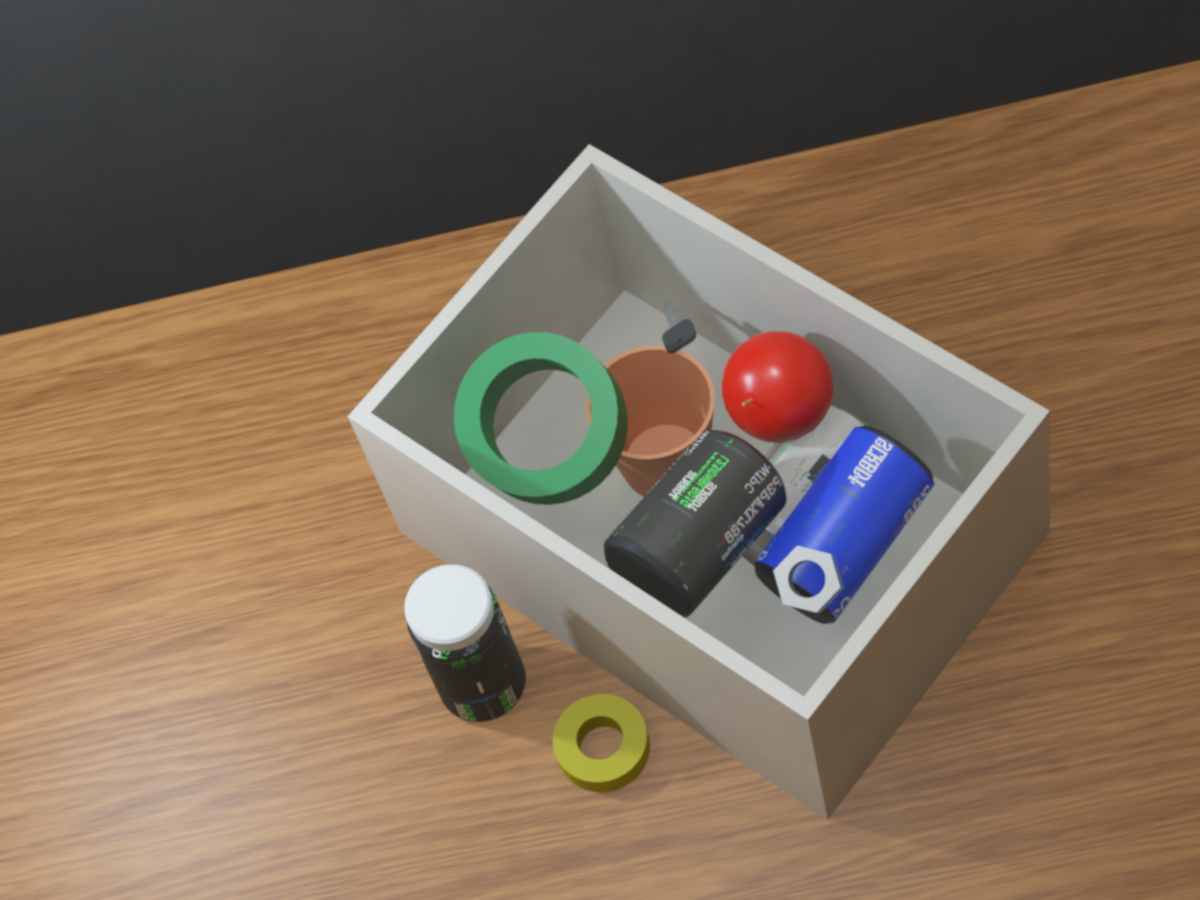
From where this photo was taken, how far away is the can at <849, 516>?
Estimated at 1.81 m.
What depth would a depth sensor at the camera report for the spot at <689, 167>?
I'd say 2.43 m.
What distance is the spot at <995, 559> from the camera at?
1.84 m or so.
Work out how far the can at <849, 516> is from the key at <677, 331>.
Approximately 0.20 m.
